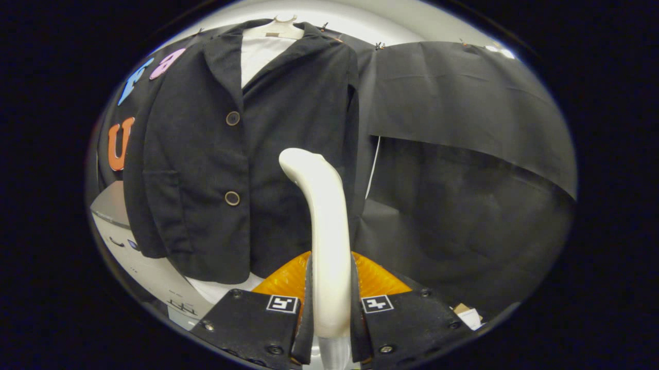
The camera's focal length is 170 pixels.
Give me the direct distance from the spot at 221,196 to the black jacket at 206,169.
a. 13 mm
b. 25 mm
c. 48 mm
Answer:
c
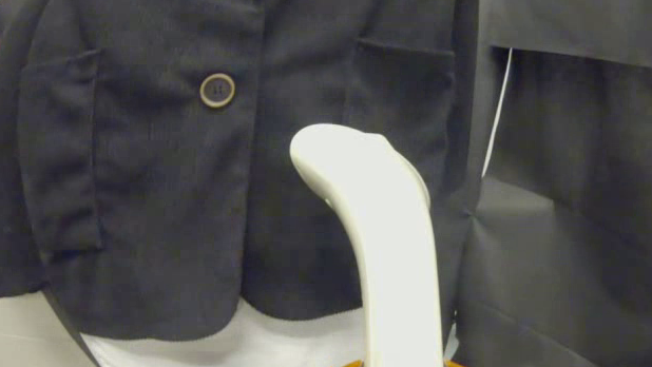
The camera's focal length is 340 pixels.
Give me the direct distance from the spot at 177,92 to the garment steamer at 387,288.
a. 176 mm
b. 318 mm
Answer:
a
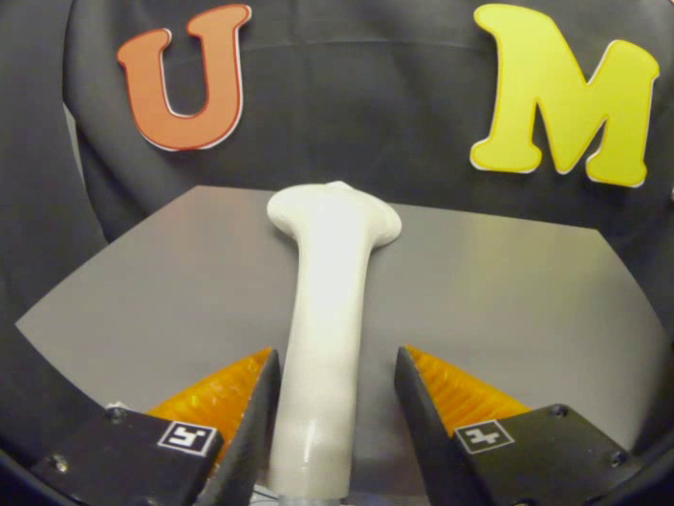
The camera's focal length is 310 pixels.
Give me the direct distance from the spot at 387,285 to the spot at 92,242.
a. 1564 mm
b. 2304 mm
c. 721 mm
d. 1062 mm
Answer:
c
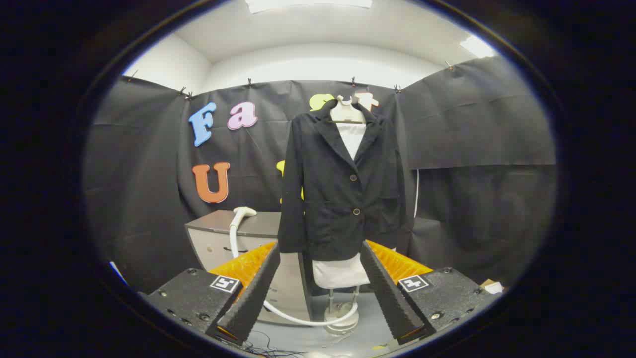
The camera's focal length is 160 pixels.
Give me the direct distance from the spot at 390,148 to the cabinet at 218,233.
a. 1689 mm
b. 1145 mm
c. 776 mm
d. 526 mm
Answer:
c
